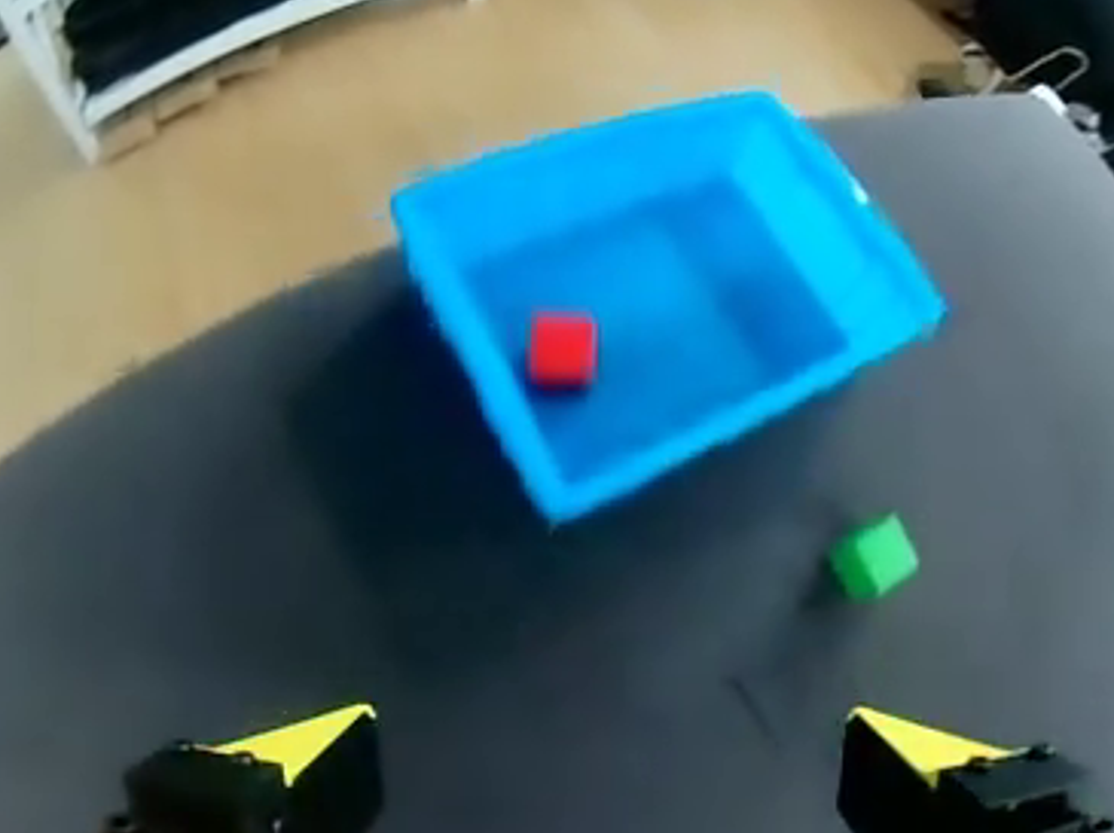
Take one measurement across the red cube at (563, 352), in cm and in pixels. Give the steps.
True span: about 3.7 cm
Endpoints: (563, 312), (563, 389)
Span in pixels = 389 - 312 = 77 px
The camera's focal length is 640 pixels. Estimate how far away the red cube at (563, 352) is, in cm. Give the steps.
Distance = focal length * true span / span in pixels = 640 * 3.7 / 77 = 30.8 cm
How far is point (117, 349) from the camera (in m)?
0.993
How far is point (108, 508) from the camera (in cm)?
27.0
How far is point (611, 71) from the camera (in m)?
1.332
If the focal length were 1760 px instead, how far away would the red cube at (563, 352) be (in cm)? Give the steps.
Distance = focal length * true span / span in pixels = 1760 * 3.7 / 77 = 84.6 cm
